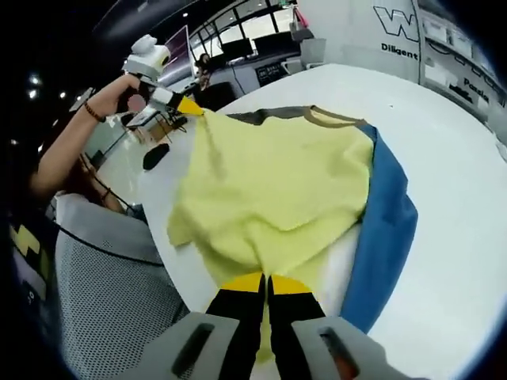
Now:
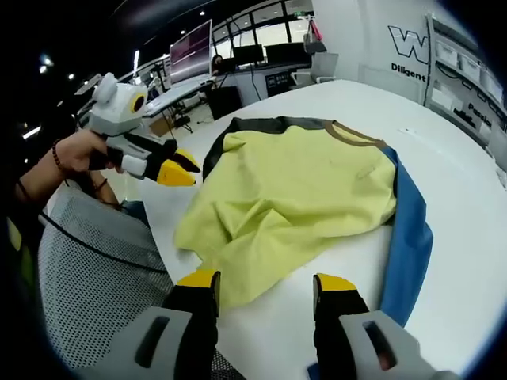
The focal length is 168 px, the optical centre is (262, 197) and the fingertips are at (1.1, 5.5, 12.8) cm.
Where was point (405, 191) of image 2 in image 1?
[383, 164]
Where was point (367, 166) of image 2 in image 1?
[342, 146]
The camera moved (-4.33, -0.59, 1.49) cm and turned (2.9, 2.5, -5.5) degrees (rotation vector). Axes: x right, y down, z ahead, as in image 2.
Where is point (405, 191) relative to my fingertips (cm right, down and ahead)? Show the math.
Match in image 1: (383, 164)
Lens distortion: too large to triangulate
Depth by eye ≈ 16.1 cm
Right of the camera ≈ 18.9 cm
Down from the camera ≈ -0.9 cm
From the fingertips = (right, down, depth) − fingertips = (18.9, -0.9, 16.1) − (1.1, 5.5, 12.8) = (17.8, -6.4, 3.3) cm
Between the fingers? no
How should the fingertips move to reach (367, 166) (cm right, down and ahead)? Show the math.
Match in image 1: (342, 146)
Lens distortion: too large to triangulate
Depth by eye ≈ 21.7 cm
Right of the camera ≈ 15.9 cm
Down from the camera ≈ -4.7 cm
From the fingertips = (right, down, depth) − fingertips = (15.9, -4.7, 21.7) − (1.1, 5.5, 12.8) = (14.8, -10.2, 8.9) cm
Between the fingers? no
